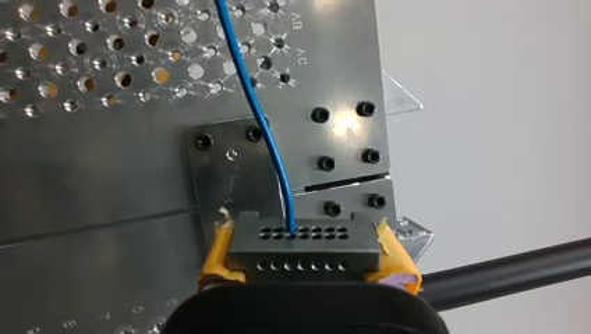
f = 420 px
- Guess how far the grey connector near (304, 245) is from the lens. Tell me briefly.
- It's roughly 12.1cm from the lens.
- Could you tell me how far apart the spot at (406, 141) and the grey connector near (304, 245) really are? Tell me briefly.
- approx 20.6cm
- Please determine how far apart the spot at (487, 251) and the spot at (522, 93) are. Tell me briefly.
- 12.7cm or so.
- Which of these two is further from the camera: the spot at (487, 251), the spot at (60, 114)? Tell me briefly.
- The spot at (487, 251) is the farther one.
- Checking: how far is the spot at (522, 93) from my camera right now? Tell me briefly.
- Maybe 32.1cm.
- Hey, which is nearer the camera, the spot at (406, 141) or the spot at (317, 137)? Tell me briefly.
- The spot at (317, 137), it seems.
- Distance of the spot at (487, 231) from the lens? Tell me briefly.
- 33.8cm.
